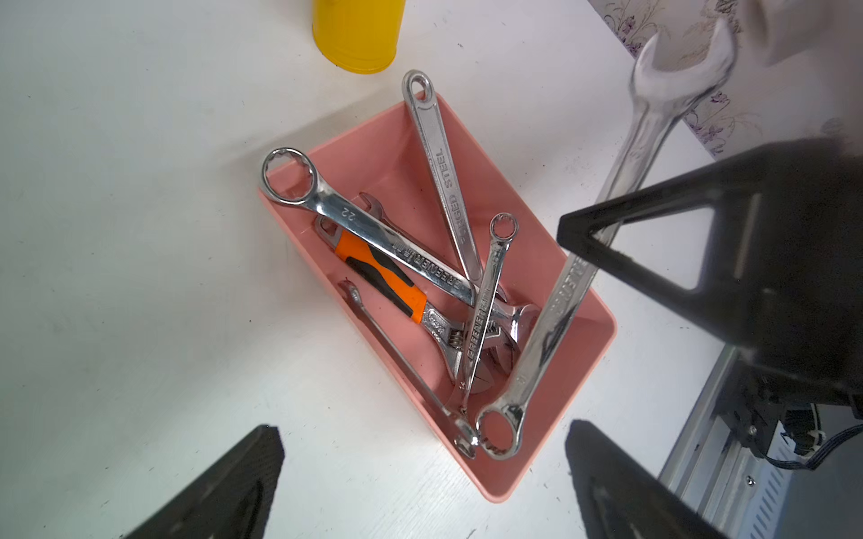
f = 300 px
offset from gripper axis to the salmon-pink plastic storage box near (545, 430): right: 0.08 metres / down: 0.09 metres
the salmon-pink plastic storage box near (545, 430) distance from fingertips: 0.14 metres
